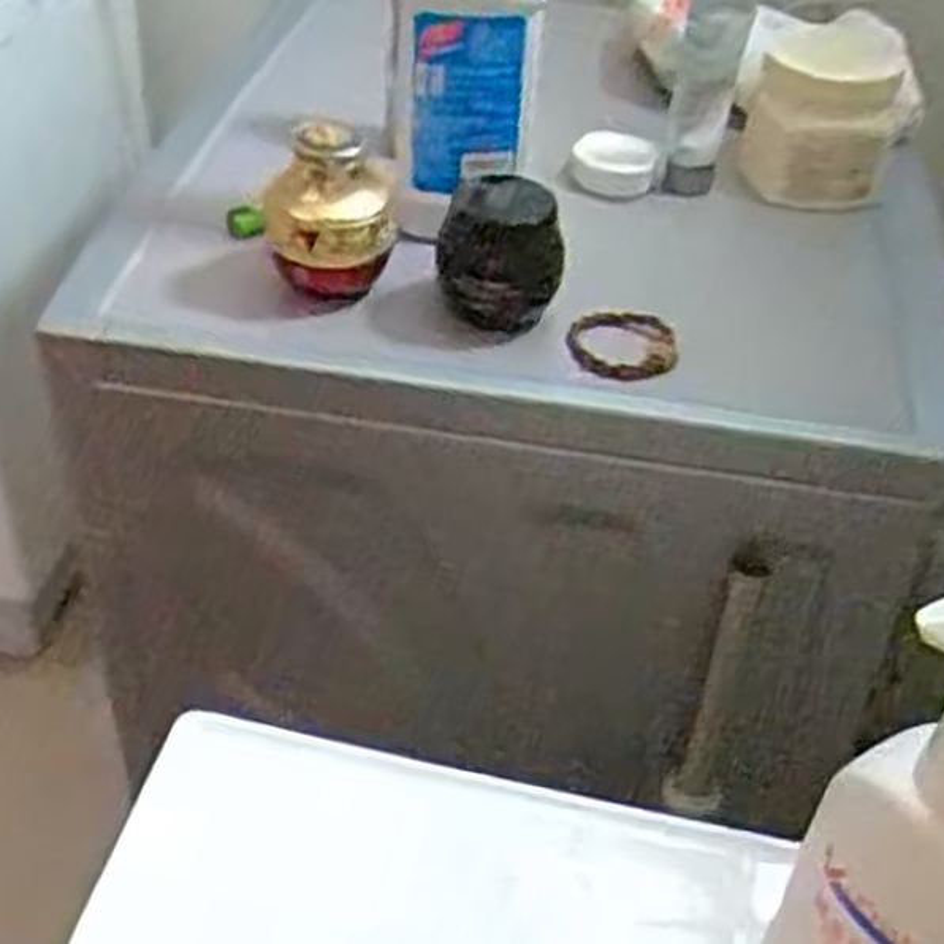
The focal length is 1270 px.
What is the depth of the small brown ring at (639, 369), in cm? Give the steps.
Edges: (566, 346), (677, 346)
True span ≈ 6.3 cm
Apparent span = 677 − 566 = 111 px
Depth = focal length × true span ÷ apparent span = 1270 × 6.3 ÷ 111 = 72.1 cm
